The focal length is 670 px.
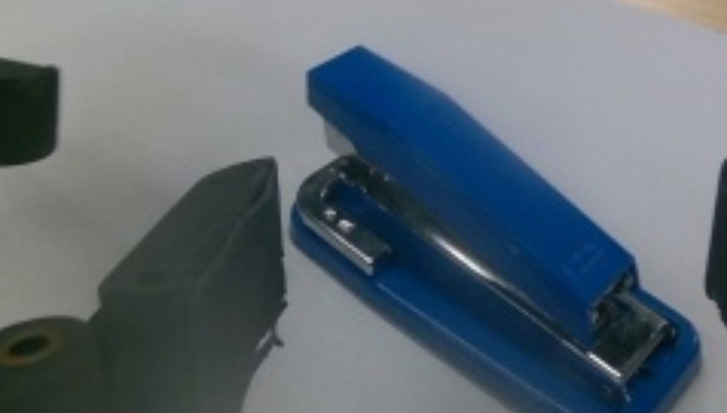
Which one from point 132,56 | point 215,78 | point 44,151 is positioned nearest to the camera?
point 44,151

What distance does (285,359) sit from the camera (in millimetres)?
200

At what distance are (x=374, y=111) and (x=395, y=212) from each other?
3.3 cm

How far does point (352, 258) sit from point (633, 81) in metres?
0.158

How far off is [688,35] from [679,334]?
0.620 feet

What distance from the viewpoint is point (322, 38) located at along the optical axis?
338mm

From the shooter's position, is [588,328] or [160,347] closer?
[160,347]

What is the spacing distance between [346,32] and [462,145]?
177 mm

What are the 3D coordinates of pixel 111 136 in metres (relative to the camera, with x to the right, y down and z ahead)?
(-0.107, -0.031, 0.295)

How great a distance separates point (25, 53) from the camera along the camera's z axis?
1.181 ft

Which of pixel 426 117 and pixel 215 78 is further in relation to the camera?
pixel 215 78

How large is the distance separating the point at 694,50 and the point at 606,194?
114 millimetres

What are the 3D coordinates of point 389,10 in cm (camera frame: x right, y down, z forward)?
(1.4, -10.6, 35.3)

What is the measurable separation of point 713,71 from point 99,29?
1.034 ft

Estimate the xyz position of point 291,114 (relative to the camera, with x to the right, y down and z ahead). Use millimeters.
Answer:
(-30, -40, 291)

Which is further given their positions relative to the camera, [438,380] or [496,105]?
[496,105]

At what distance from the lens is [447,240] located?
0.635 ft

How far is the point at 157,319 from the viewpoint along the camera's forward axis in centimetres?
6.9

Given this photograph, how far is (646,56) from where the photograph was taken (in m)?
0.293

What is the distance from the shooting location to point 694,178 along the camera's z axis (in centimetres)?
23.1

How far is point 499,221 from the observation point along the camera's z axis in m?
0.169

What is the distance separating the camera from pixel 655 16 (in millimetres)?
318

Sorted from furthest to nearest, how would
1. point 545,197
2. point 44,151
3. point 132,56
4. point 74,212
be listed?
point 132,56, point 74,212, point 545,197, point 44,151
